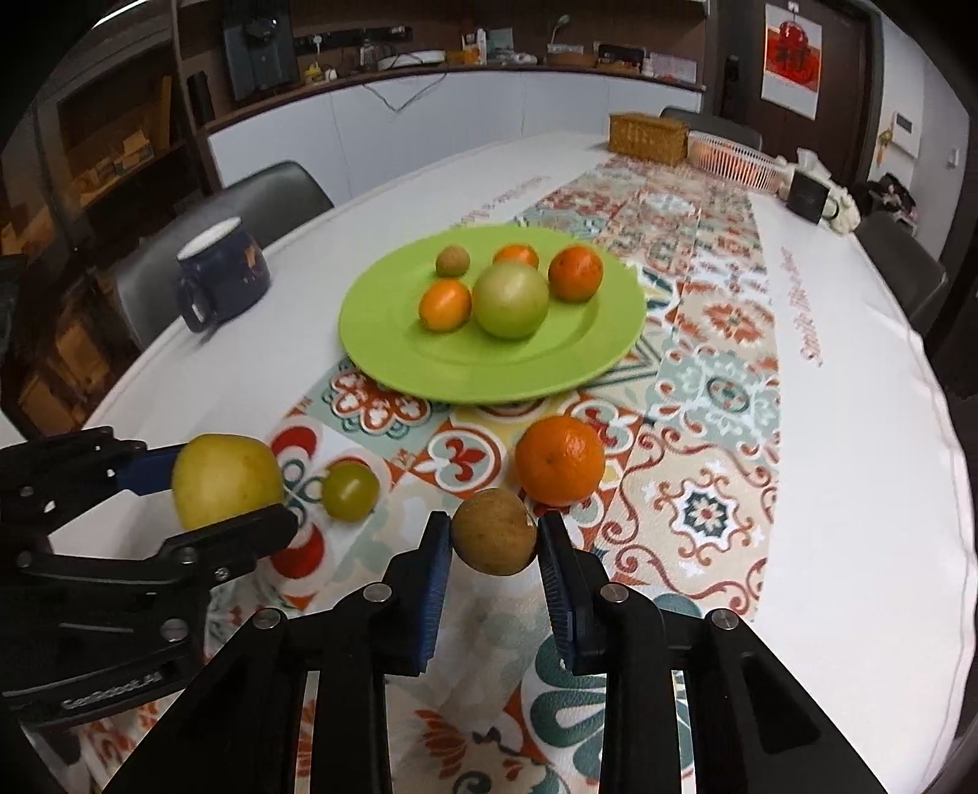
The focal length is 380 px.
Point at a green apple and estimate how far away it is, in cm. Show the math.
Location: (511, 293)
Endpoints: (472, 301), (549, 301)
Size in the image = 549 - 472 = 77 px
Real size: about 4.6 cm
Depth = focal length * real size / size in the image = 380 * 4.6 / 77 = 22.7 cm
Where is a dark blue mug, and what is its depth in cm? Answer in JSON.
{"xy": [225, 276], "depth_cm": 27.1}
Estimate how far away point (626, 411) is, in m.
0.208
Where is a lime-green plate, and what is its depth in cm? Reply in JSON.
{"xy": [582, 340], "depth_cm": 22.8}
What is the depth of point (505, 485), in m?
0.184
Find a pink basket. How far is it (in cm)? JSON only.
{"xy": [731, 161], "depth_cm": 53.5}
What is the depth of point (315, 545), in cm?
16.7
